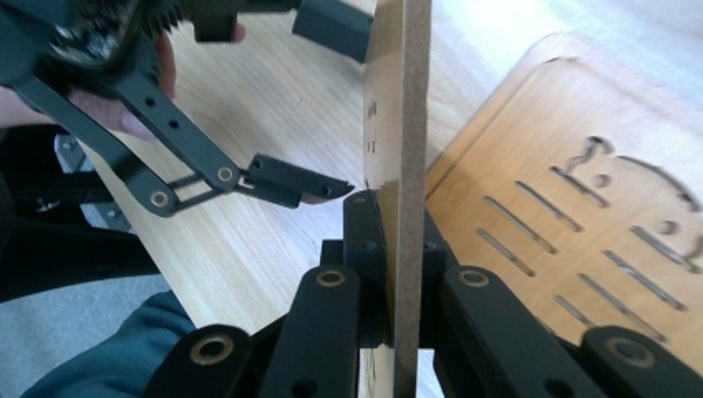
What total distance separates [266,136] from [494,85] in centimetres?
14.8

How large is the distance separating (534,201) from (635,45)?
79 millimetres

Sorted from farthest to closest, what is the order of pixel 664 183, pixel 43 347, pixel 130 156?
1. pixel 43 347
2. pixel 664 183
3. pixel 130 156

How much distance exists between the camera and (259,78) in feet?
0.81

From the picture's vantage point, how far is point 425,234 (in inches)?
3.49

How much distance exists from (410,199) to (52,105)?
11.1 centimetres

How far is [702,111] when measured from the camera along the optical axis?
0.15m

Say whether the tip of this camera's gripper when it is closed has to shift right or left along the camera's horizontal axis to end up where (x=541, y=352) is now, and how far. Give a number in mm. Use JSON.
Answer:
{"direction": "right", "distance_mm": 20}

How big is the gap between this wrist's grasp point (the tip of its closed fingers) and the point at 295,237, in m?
0.14

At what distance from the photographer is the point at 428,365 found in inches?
8.18

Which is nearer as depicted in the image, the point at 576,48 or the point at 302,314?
the point at 302,314

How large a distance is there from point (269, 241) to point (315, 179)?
131 millimetres

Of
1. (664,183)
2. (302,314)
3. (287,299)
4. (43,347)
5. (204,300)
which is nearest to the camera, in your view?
(302,314)

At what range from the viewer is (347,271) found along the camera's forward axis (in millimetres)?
78

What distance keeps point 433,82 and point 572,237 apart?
104 millimetres

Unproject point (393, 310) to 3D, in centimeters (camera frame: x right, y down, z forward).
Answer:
(0.8, 2.2, 6.9)

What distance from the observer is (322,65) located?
22.6cm

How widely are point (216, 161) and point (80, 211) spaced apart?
1.44 metres

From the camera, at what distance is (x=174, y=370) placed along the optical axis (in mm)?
52

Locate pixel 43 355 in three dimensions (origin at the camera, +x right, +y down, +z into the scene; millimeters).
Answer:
(-1259, 645, 1470)

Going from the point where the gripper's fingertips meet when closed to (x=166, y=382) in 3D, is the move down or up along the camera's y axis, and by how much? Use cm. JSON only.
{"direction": "down", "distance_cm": 1.9}

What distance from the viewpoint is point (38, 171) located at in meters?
1.25

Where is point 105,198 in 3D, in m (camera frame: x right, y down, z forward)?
(-0.858, -0.002, 1.251)

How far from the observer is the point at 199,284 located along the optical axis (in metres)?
0.29

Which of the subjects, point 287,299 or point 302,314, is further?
point 287,299

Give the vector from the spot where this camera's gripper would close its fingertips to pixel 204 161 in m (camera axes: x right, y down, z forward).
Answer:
(-0.059, -0.019, 0.010)
